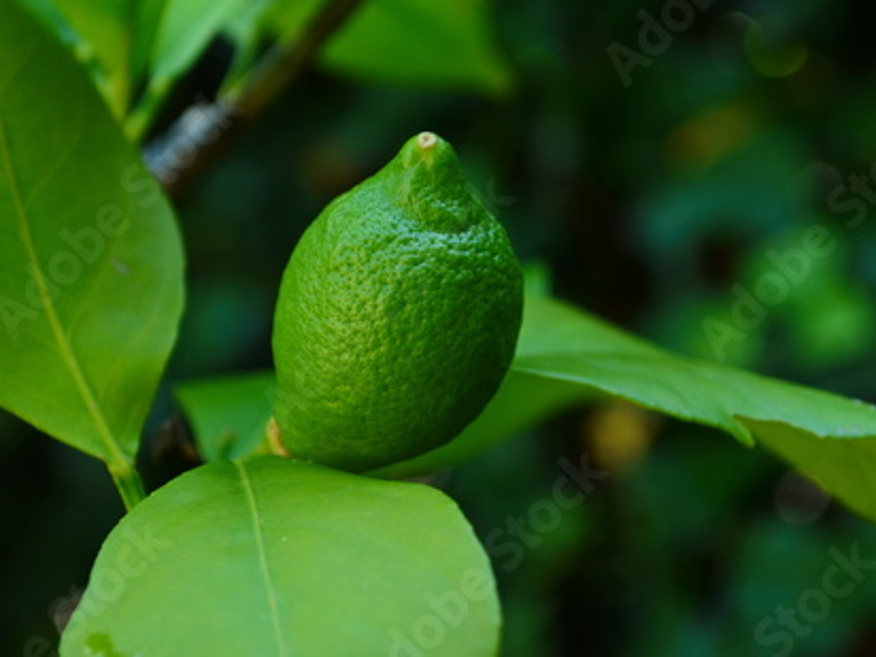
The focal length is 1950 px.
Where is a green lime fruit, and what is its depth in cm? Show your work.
Pixel: (396, 315)
Opposite edges: (337, 464), (451, 149)
Size in pixels = sqrt((451 - 337)^2 + (464 - 149)^2) = 335 px
Real size ≈ 5.7 cm
Distance = focal length * real size / size in pixels = 1950 * 5.7 / 335 = 33.2 cm
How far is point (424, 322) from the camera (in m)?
0.327
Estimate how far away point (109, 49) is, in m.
0.416
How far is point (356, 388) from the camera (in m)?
0.333
